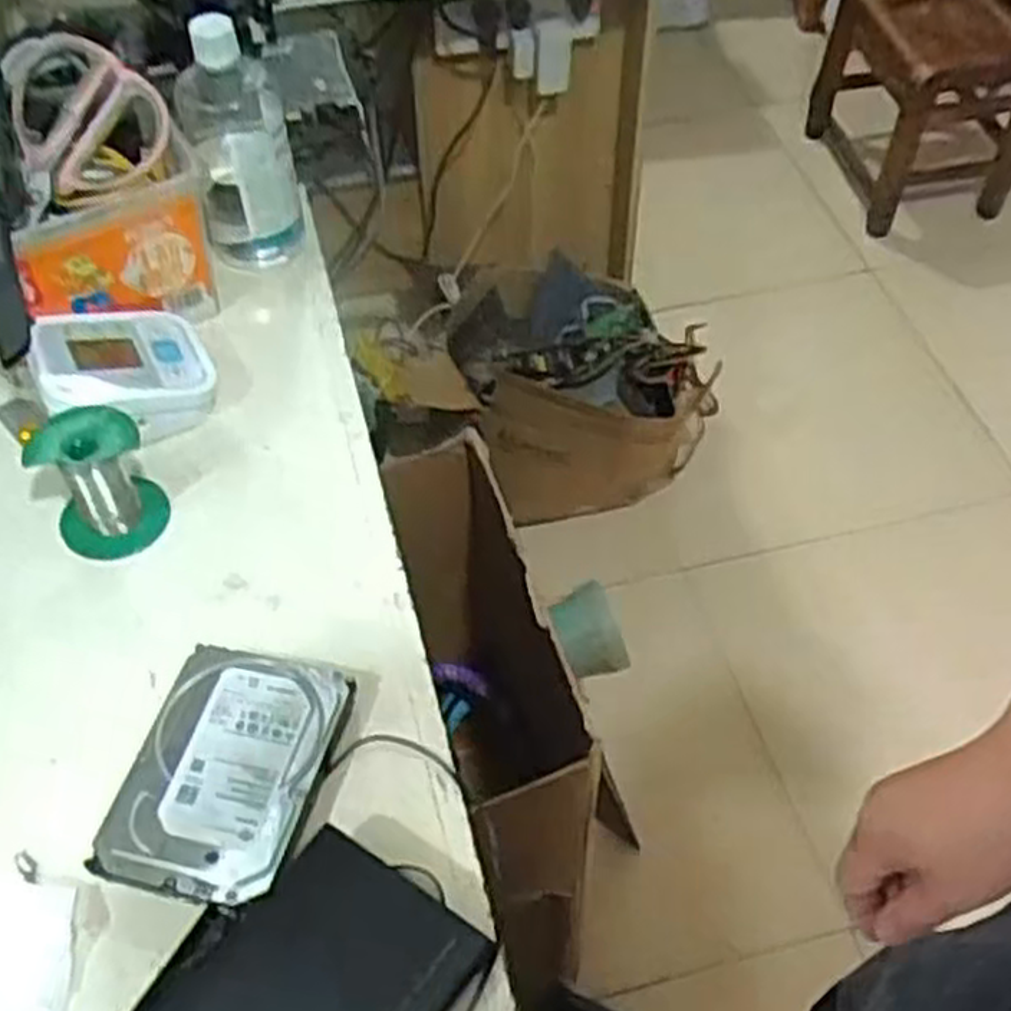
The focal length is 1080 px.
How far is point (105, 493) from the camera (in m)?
0.642
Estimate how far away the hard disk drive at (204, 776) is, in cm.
59.4
